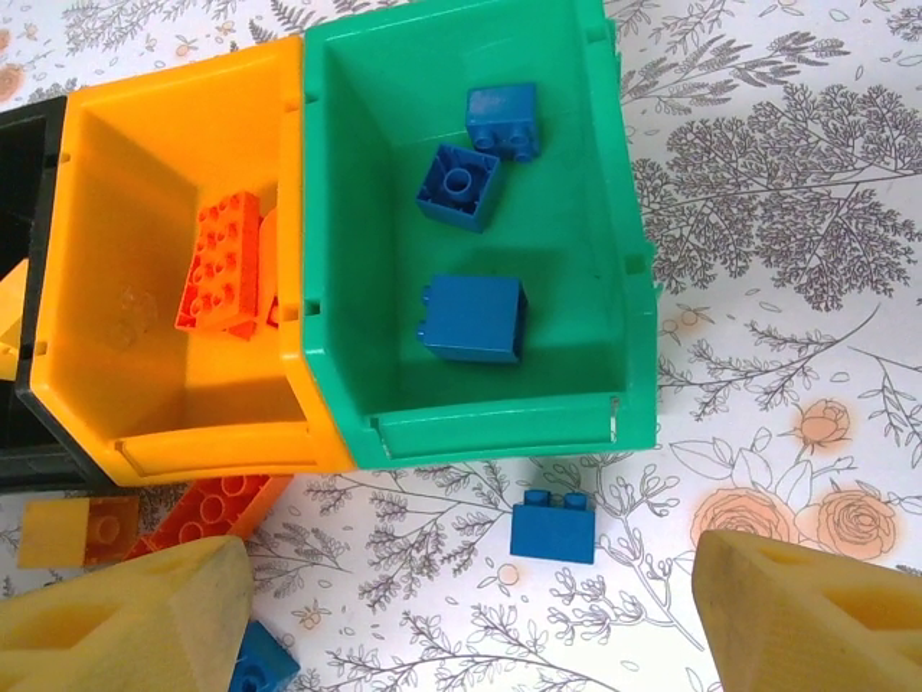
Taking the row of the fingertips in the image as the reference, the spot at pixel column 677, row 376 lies above it.
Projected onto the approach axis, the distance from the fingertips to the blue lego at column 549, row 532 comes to 9.3 centimetres.
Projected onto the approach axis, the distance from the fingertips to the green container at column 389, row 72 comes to 20.3 centimetres.
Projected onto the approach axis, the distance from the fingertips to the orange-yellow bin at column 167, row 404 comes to 17.5 centimetres.
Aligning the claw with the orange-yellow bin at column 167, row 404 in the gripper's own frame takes 15.0 centimetres to the left and 7.5 centimetres down.
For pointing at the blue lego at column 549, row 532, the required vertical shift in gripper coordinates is down.
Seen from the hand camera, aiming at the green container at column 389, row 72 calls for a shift up.
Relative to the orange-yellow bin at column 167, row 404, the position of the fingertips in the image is lower.
